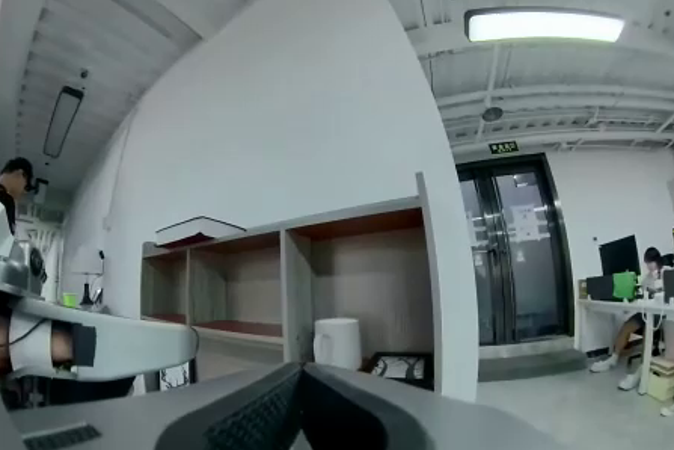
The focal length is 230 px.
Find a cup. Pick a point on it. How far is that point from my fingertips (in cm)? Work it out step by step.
Where the fingertips would meet: at (294, 362), depth ≈ 10.7 cm
Cup: at (337, 342), depth ≈ 36.0 cm
Ahead = object depth - fingertip depth = 36.0 - 10.7 = 25.3 cm
Right of the fingertips ≈ 5.4 cm
Down from the fingertips ≈ 9.1 cm
Distance = √(ahead² + right² + down²) = √(25.3² + 5.4² + 9.1²) = 27.4 cm
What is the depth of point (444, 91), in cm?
164.0
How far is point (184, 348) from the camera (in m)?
0.124
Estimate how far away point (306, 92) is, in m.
0.606
